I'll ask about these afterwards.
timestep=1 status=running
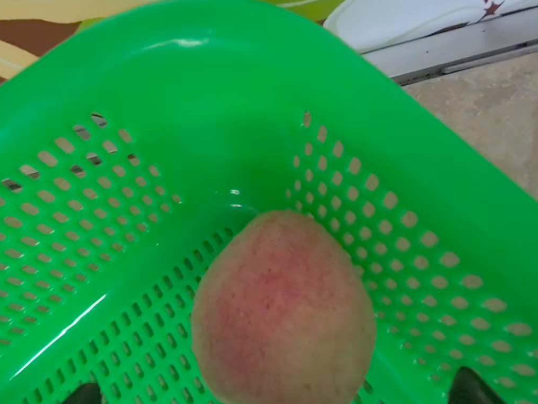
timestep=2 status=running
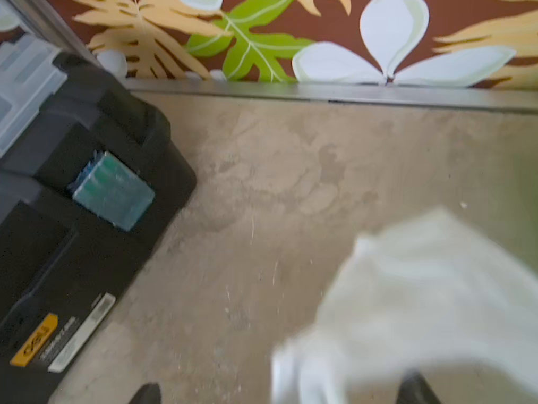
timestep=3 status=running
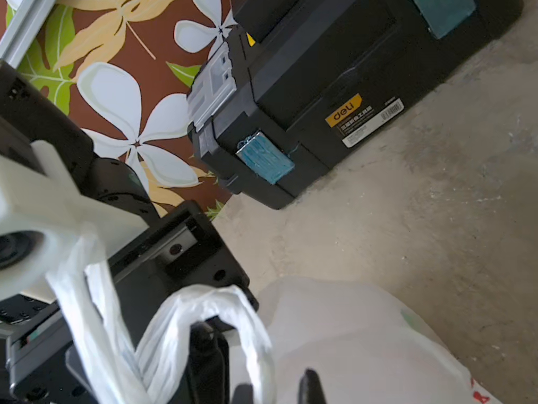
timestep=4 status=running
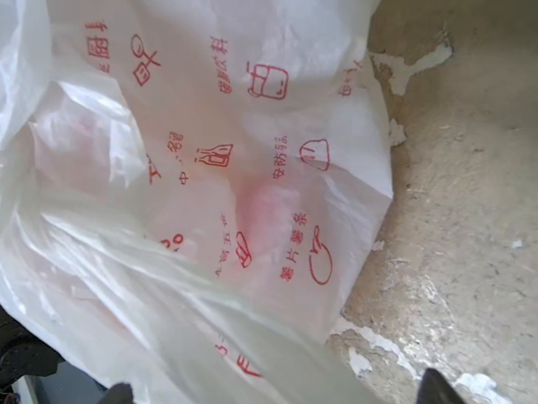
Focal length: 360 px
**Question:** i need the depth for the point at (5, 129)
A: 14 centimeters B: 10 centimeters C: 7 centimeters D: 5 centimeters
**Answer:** B

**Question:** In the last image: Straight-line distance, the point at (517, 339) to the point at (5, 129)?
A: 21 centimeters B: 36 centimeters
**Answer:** A

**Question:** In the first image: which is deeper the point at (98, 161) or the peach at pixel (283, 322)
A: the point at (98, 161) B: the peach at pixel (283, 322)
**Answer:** A

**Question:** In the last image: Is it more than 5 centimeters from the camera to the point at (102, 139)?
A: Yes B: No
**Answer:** A

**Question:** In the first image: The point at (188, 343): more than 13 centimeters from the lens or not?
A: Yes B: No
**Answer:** A

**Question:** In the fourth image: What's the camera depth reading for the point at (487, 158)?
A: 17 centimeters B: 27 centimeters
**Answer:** A

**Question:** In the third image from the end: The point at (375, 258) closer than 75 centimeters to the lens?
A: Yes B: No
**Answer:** A

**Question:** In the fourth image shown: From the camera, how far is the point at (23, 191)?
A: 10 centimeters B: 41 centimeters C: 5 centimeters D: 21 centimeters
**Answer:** A

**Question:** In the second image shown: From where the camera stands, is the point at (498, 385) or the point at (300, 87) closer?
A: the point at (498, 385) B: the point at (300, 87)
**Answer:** A

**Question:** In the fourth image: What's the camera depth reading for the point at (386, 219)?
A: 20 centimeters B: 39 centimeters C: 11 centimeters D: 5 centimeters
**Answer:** A

